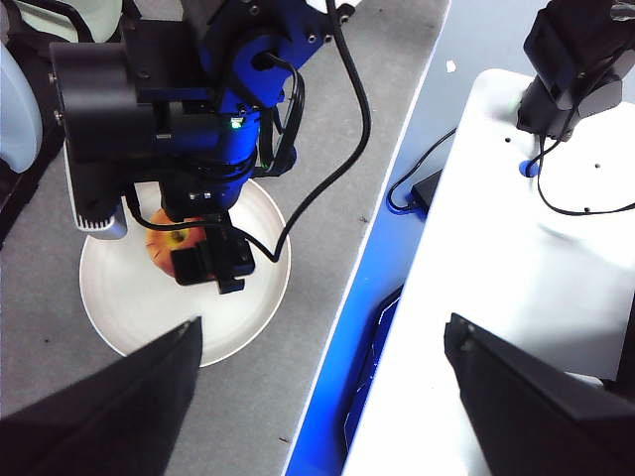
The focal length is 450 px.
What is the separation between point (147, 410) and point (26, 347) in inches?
16.65

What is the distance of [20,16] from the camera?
481mm

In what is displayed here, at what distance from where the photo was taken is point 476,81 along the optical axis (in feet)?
1.613

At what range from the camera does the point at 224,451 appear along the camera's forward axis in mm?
401

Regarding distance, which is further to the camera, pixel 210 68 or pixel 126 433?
pixel 210 68

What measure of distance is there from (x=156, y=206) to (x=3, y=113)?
0.161m

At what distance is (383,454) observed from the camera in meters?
0.389

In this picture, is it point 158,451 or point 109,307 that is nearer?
point 158,451

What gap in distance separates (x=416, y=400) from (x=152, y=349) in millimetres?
339

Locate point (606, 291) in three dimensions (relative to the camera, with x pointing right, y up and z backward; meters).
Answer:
(0.264, -0.049, -0.424)

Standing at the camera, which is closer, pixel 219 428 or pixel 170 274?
pixel 170 274

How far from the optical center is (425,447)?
1.279ft

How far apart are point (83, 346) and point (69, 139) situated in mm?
279

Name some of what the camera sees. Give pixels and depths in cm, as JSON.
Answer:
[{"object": "white bench", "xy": [516, 249], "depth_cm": 43.7}, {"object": "plate", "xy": [129, 307], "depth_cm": 43.1}]

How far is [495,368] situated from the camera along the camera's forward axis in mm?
101

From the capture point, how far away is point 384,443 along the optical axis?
391 mm

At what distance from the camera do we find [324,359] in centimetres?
42.3

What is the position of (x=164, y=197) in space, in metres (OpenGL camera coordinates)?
(-0.110, 0.028, -0.308)
